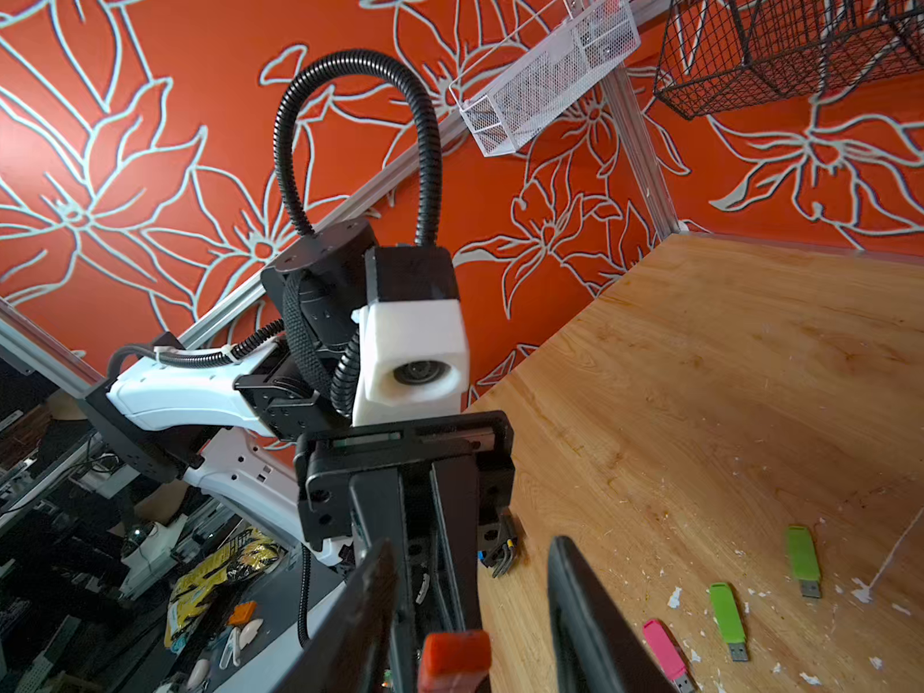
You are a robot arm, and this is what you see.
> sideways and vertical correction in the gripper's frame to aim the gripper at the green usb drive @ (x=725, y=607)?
Move the gripper 221 millimetres right and 263 millimetres down.
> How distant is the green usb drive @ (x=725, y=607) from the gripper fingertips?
Looks like 373 millimetres.
